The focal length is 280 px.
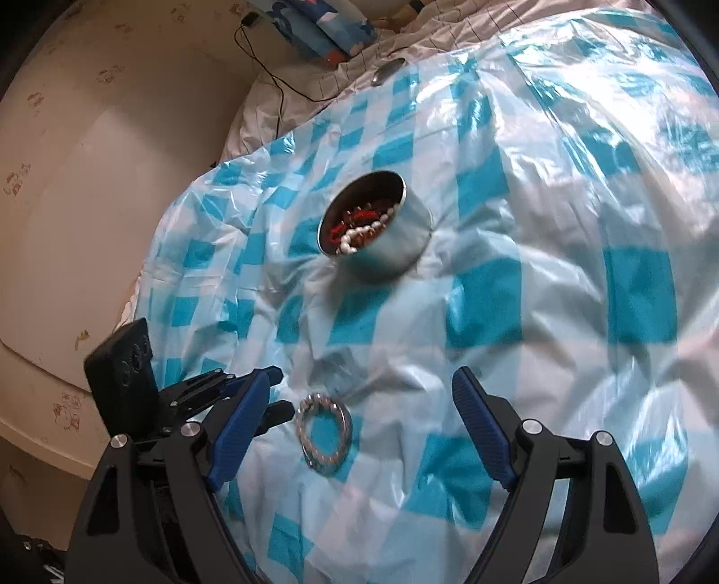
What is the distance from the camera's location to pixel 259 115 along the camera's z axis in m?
0.623

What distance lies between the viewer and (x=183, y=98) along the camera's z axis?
2.233 ft

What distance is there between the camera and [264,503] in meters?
0.190

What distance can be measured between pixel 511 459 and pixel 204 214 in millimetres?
565

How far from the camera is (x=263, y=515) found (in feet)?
0.603

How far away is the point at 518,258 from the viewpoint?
15.1cm

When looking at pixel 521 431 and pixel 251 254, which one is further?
pixel 251 254

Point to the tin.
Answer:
(372,229)

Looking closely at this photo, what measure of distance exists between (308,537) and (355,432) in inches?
3.86

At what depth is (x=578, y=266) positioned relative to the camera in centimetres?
12.3

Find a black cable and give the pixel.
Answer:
(269, 76)

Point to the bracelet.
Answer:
[323,431]

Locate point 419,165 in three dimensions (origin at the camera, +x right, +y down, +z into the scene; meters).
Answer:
(0.064, -0.148, 0.271)

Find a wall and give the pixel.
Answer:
(90, 179)

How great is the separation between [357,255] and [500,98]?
239 millimetres

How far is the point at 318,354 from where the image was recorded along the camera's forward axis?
24.8 centimetres

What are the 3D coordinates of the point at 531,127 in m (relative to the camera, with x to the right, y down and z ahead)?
(0.149, -0.152, 0.171)

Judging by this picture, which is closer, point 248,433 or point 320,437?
point 248,433

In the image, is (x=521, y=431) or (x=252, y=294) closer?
(x=521, y=431)

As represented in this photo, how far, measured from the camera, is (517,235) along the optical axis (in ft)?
0.515

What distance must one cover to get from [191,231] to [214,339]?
0.697ft
